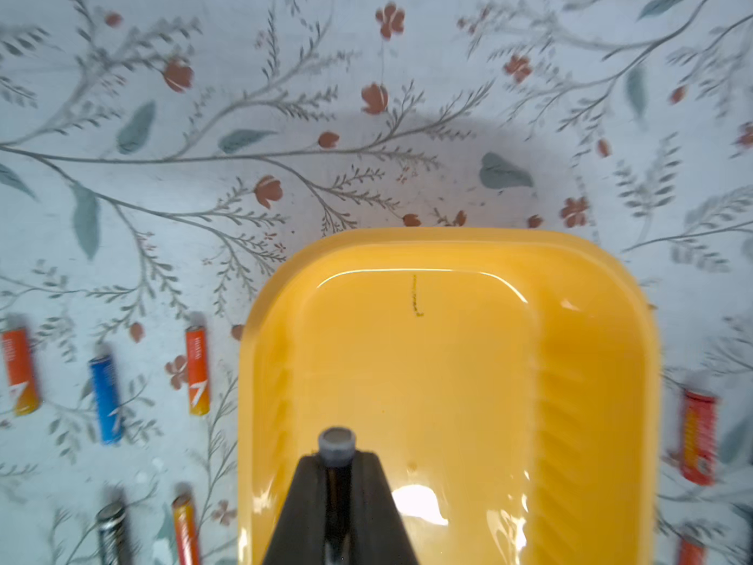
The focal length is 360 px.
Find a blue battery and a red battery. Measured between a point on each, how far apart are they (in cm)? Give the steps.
Blue battery: at (103, 373), depth ≈ 19.0 cm
Red battery: at (699, 402), depth ≈ 20.0 cm
Gap across the image ≈ 32.1 cm
Depth gap = 20.0 − 19.0 = 1.0 cm
Total distance = √(gap across the image² + depth gap²) = √(32.1² + 1.0²) = 32.1 cm
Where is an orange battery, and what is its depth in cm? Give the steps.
Location: (12, 339)
Edges: (12, 329), (28, 412)
Span in pixels = √((28 − 12)² + (412 − 329)²) = 85 px
Real span ≈ 4.2 cm
Depth = focal length × real span / span in pixels = 360 × 4.2 / 85 = 17.8 cm
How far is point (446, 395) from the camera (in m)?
0.195
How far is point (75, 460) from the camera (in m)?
0.198
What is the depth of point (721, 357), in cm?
20.0
